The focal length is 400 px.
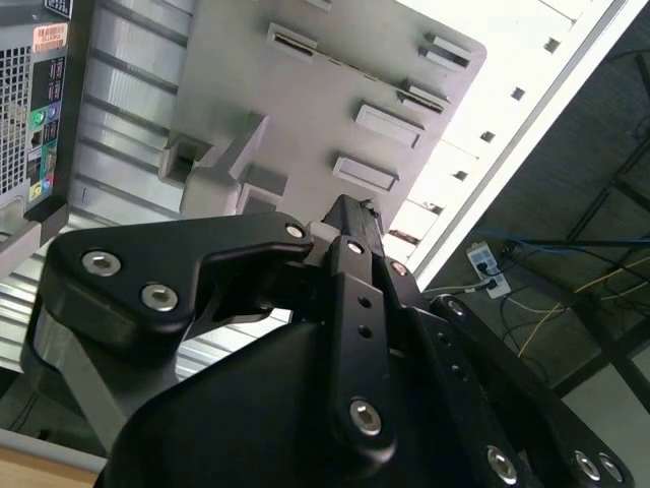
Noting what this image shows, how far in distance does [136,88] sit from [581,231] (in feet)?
4.45

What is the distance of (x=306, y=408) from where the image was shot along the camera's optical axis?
6.9cm

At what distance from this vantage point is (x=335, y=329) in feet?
0.26

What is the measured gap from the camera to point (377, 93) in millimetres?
322

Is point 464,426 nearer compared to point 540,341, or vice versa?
point 464,426

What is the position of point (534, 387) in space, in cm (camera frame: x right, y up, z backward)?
(5.2, -3.6, -9.8)

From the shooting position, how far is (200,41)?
1.015 ft

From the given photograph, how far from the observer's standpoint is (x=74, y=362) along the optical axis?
0.232 feet

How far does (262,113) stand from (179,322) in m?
0.29

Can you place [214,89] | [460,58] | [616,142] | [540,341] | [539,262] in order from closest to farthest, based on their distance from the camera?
1. [460,58]
2. [214,89]
3. [616,142]
4. [539,262]
5. [540,341]

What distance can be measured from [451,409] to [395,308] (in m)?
0.04

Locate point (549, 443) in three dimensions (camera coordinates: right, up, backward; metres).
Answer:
(0.048, -0.043, -0.084)

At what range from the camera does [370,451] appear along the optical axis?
0.06 metres

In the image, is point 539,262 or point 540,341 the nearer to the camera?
point 539,262

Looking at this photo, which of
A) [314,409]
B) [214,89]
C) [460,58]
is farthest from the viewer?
[214,89]

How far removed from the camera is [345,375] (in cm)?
7.0

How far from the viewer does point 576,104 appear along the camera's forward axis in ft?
3.63

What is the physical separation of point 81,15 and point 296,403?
0.34 meters

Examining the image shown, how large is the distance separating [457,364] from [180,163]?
0.31m

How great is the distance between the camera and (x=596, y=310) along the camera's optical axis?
134.8 centimetres

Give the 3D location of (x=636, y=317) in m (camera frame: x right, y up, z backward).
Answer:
(1.157, -0.280, -1.469)

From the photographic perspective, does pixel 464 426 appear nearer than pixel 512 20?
Yes

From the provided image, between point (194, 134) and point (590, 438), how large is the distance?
0.34 m
